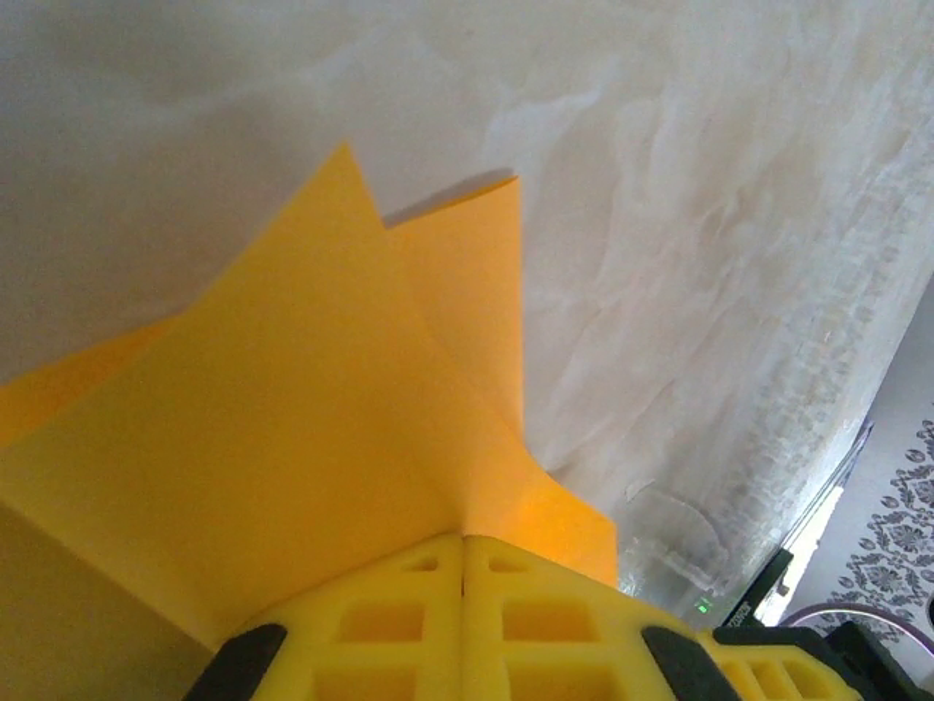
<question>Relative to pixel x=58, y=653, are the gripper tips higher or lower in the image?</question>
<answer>higher</answer>
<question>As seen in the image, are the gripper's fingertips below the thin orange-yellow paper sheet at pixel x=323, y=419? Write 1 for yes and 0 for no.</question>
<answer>1</answer>
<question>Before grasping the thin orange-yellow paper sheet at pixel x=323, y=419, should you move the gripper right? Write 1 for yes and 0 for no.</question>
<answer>0</answer>
